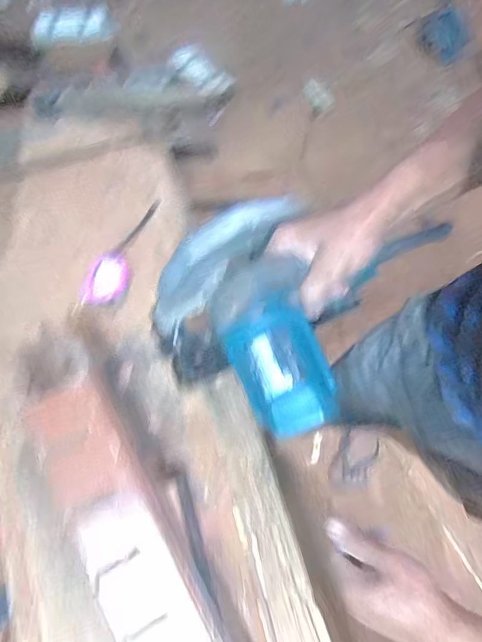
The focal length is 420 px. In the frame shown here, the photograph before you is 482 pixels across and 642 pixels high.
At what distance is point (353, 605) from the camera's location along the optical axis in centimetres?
38.1

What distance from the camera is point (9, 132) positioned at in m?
0.829

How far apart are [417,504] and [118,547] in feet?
3.330

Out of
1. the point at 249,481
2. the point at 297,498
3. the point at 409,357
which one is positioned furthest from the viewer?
the point at 297,498

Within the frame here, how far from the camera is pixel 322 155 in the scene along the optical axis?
1837 mm

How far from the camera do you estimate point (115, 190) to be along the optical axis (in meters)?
0.792

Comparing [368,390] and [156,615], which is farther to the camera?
[368,390]

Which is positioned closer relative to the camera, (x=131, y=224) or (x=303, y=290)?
(x=303, y=290)

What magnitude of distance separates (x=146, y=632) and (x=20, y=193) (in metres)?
0.749

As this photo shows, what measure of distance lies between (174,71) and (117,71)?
506 millimetres

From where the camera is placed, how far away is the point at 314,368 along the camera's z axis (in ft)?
1.365

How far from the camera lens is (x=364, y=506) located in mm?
1224

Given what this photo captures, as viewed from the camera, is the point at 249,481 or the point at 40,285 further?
the point at 40,285

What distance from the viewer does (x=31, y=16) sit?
2.137 m

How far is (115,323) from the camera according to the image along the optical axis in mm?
688

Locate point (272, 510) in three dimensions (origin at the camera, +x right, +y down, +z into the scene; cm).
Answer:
(4.9, 29.2, 65.1)

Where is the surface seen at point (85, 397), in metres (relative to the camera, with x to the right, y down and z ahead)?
(-0.208, 0.102, 0.567)

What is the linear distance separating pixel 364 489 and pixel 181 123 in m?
1.528

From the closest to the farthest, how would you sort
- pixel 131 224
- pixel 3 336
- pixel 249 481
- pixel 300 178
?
pixel 249 481 < pixel 3 336 < pixel 131 224 < pixel 300 178

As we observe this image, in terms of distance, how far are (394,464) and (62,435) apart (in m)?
1.009

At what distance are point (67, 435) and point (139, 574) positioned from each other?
18.8 cm

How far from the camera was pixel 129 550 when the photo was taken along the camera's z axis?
50.0 centimetres

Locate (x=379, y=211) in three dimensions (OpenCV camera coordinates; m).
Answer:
(0.121, -0.096, 0.371)
